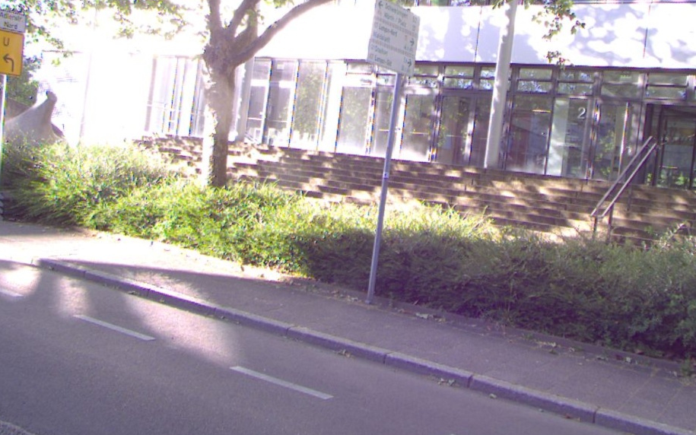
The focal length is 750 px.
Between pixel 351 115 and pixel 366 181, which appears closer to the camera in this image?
pixel 366 181

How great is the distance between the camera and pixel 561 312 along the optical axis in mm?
8337

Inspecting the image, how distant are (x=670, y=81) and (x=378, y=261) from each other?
18.6 meters

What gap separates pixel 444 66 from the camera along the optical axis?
77.4ft

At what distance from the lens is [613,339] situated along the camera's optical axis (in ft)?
26.2

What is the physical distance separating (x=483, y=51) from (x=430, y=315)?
49.8 ft

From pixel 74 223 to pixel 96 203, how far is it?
0.56m

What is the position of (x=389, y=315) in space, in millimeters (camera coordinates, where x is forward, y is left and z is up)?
(8807, -490, -1101)

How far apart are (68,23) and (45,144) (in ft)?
20.1

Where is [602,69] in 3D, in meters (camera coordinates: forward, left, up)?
(20.82, -7.19, 4.02)

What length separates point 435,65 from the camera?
2364cm

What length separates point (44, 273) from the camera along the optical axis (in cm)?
950

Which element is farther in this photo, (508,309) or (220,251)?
(220,251)

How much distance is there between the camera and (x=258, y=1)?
1172 centimetres

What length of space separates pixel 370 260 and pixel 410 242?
569 mm

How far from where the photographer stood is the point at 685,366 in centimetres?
745

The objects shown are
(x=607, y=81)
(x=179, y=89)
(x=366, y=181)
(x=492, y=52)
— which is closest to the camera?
(x=366, y=181)

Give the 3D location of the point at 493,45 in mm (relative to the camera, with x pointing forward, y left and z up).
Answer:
(22381, -4425, 5015)

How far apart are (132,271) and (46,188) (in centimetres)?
420

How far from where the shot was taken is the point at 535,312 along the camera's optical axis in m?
8.44

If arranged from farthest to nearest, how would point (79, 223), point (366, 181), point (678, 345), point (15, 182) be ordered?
point (366, 181) > point (15, 182) > point (79, 223) > point (678, 345)

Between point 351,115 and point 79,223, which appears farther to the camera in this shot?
point 351,115

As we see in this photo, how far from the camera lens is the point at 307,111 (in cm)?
3655
